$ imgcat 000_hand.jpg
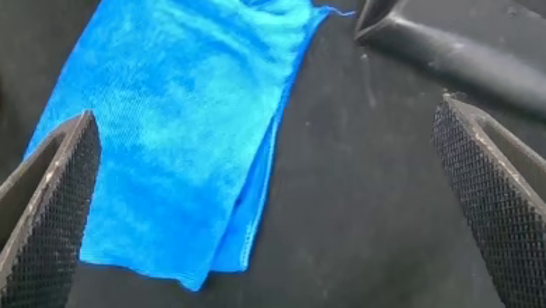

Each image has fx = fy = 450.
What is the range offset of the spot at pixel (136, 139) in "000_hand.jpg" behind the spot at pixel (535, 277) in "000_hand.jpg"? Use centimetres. 13.0 cm
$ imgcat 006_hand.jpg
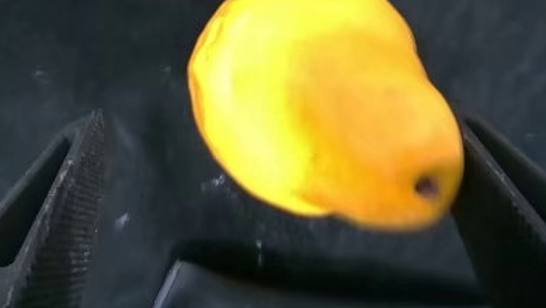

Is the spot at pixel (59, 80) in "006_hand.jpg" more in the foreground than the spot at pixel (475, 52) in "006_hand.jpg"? Yes
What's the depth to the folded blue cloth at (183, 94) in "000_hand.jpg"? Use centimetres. 22.9 cm
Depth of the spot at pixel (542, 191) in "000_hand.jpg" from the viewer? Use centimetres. 9.8 cm
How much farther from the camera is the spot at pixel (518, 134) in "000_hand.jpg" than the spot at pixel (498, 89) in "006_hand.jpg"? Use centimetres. 13.3 cm
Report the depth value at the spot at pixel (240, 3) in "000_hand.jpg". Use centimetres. 23.9 cm
